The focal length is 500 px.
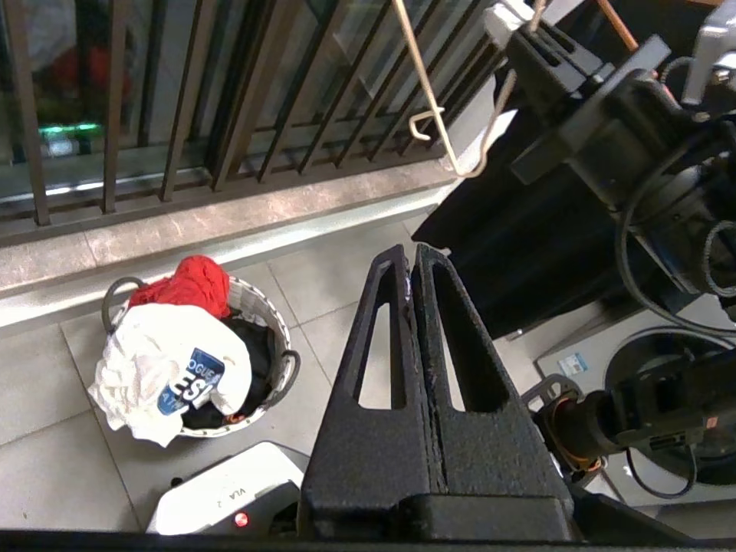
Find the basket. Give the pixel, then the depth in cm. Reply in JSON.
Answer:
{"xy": [275, 322], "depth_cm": 116.6}

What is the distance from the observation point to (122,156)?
1043 mm

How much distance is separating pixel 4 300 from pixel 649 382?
1220 millimetres

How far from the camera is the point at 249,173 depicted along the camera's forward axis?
1.325 meters

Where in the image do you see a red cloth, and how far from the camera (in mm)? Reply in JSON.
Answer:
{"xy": [188, 284], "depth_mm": 1076}

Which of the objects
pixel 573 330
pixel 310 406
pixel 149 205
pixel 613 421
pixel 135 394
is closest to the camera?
pixel 613 421

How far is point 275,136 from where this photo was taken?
1.206 m

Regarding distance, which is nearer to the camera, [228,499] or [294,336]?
[228,499]

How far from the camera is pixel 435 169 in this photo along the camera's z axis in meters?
1.779

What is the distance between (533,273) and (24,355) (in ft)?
3.977

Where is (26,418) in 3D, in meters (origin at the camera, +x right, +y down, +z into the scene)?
(-0.809, 0.339, 1.162)

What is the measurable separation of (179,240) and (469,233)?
69.8 cm

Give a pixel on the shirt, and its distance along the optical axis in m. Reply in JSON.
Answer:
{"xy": [169, 368], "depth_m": 0.919}

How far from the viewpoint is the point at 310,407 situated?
1483 millimetres

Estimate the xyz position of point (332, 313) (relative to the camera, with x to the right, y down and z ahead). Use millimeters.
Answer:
(-119, 127, 1663)

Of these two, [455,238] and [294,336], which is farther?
[294,336]

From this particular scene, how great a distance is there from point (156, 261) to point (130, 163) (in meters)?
0.253

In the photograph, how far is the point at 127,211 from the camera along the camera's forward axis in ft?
3.743

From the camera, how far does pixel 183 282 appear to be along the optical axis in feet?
3.527

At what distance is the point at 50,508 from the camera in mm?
1111
